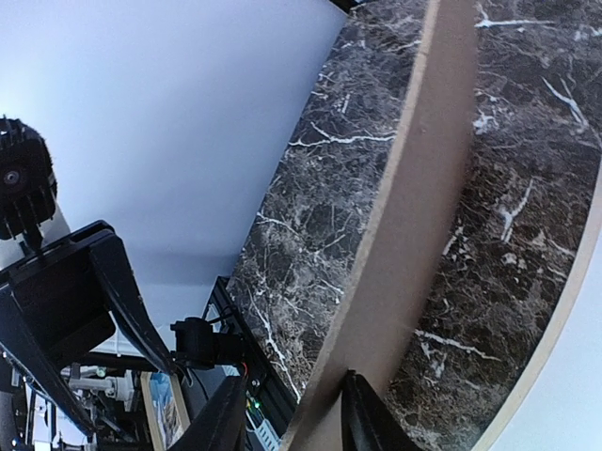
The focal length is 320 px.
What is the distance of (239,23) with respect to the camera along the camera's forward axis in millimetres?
557

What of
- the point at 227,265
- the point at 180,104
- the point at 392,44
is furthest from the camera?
the point at 227,265

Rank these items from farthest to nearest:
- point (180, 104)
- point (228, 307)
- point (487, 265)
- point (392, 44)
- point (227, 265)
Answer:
point (227, 265), point (228, 307), point (180, 104), point (392, 44), point (487, 265)

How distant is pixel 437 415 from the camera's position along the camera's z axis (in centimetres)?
27.4

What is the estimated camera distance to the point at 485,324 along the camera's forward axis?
0.267 metres

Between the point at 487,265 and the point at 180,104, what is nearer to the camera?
the point at 487,265

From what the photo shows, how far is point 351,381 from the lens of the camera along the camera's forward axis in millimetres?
87

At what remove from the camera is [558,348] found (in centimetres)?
19.7

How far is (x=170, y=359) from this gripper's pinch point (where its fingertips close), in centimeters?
7.2

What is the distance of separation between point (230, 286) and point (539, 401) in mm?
617

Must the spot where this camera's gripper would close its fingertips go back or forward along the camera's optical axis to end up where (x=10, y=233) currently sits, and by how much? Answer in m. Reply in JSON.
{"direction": "forward", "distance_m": 0.019}

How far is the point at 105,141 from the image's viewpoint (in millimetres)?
529

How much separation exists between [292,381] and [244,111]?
0.518 metres

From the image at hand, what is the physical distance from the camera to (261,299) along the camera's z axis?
586mm

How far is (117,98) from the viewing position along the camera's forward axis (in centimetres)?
50.8

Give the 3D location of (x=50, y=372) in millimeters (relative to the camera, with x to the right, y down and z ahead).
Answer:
(-107, 65, 104)

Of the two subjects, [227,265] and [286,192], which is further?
[227,265]

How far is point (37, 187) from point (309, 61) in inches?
25.91

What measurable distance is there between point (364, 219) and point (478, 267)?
179mm

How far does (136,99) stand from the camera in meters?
0.528

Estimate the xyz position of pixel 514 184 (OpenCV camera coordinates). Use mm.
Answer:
(226, -42, 273)

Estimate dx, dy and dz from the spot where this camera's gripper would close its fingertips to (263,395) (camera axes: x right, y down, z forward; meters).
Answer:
(-0.050, 0.242, 0.415)

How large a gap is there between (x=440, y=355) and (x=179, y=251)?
1.861 feet

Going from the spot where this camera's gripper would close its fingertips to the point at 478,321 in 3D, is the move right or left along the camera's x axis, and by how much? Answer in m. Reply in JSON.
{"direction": "right", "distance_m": 0.184}

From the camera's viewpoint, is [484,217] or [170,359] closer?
[170,359]

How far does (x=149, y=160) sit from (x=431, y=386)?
599mm

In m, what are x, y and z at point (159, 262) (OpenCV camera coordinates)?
(-0.295, 0.080, 0.670)
